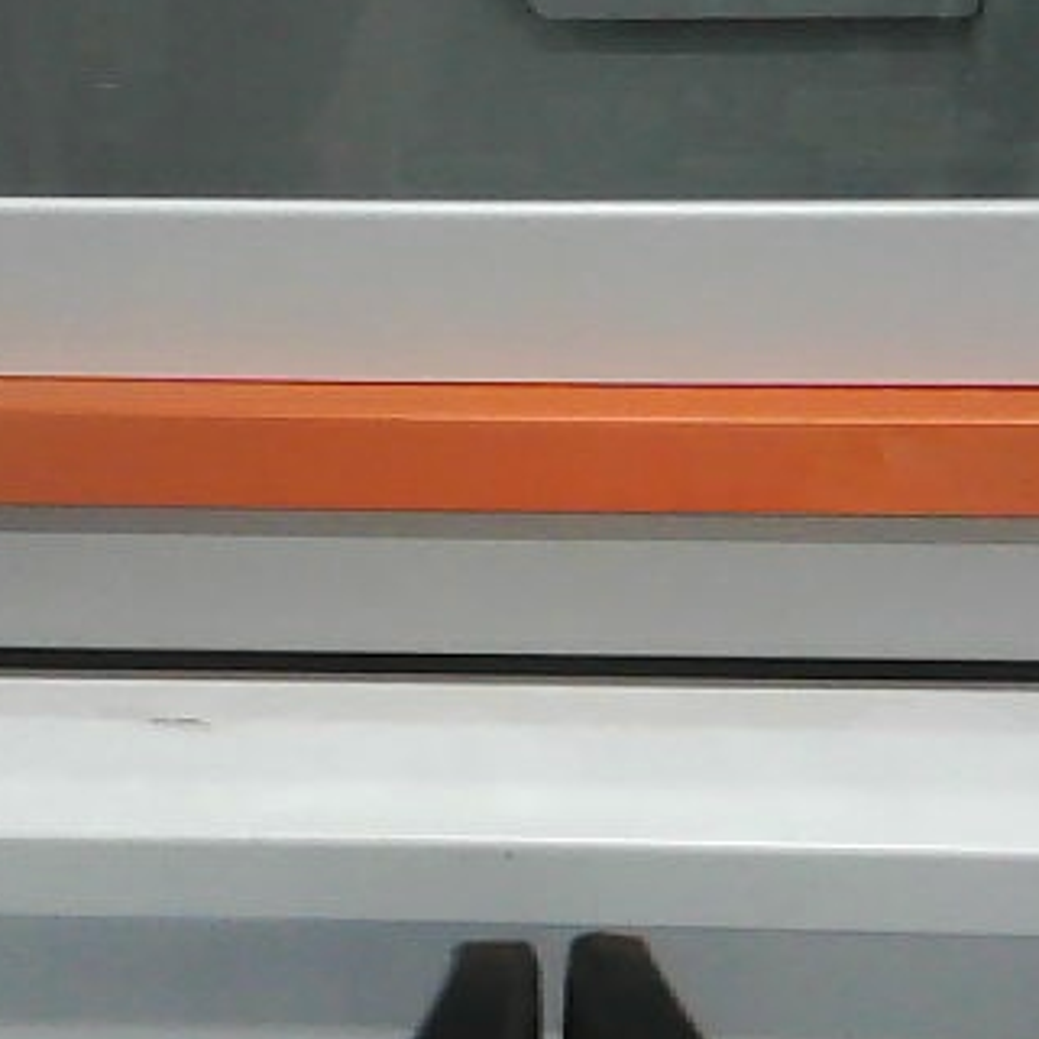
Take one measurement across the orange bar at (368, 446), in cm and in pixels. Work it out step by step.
Real span ≈ 2.8 cm
Edges: (368, 509), (369, 383)
Apparent span = √((369 − 368)² + (509 − 383)²) = 126 px
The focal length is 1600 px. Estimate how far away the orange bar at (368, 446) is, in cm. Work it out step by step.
Distance = focal length × real span ÷ apparent span = 1600 × 2.8 ÷ 126 = 35.6 cm
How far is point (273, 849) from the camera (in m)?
0.330
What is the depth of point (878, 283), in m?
0.345
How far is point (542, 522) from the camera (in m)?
0.363
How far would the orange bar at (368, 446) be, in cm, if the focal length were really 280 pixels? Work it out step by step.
Distance = focal length × real span ÷ apparent span = 280 × 2.8 ÷ 126 = 6.2 cm
